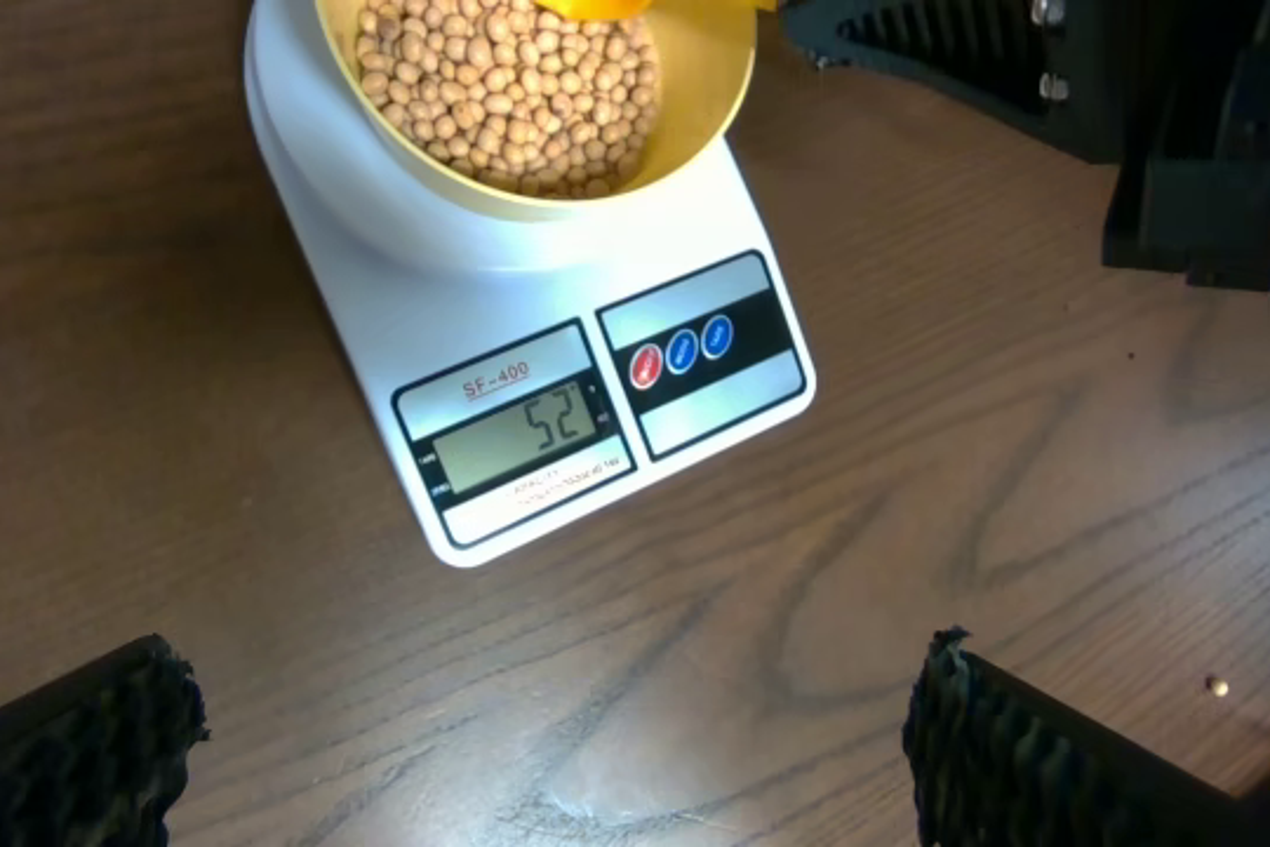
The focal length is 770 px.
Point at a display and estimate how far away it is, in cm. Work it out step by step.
Position in the image: (539, 424)
Endpoints: (444, 467), (586, 405)
Size in the image = √((586 − 444)² + (467 − 405)²) = 155 px
Actual size ≈ 5.1 cm
Distance from the camera = focal length × actual size ÷ size in the image = 770 × 5.1 ÷ 155 = 25.3 cm
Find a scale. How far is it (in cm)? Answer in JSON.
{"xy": [577, 349], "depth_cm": 25.4}
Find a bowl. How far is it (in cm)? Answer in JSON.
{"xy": [706, 55], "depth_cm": 22.5}
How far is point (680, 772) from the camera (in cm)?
26.9
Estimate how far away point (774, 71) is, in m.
0.31
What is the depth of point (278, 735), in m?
0.24
